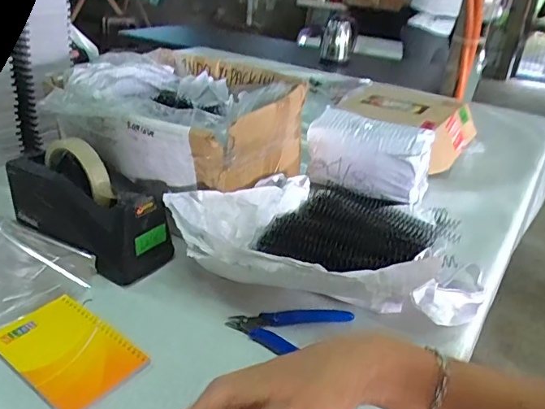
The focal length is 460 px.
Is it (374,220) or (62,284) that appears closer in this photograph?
(62,284)

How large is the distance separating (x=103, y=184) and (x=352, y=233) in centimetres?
30.6

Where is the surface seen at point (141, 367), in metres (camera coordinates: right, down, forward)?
(-0.114, 0.142, 0.403)

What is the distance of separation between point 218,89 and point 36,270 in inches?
15.23

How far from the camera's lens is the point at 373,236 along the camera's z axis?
57.9 cm

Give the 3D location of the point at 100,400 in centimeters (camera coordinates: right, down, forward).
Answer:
(-14.0, 15.9, 37.4)

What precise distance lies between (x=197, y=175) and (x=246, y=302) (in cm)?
15.1

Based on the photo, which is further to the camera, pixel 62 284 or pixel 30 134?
pixel 30 134

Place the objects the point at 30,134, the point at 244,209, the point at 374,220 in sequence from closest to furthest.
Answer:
the point at 244,209
the point at 374,220
the point at 30,134

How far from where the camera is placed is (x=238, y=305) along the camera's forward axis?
48.6 centimetres

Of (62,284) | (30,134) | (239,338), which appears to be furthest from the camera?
(30,134)

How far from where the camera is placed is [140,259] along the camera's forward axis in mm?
515

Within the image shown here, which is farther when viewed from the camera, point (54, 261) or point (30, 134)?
point (30, 134)

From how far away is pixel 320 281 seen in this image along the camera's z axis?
1.348 ft

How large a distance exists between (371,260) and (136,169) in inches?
11.73

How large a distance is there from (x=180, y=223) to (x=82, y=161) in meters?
0.133

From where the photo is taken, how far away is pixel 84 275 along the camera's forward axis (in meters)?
0.509

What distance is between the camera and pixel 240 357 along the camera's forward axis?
16.90 inches

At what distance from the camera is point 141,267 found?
1.698 feet

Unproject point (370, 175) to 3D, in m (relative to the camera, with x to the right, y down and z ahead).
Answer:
(0.144, -0.043, 0.679)

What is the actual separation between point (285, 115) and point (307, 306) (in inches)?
10.14

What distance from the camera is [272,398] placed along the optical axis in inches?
9.69

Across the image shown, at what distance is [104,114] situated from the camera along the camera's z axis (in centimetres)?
54.0
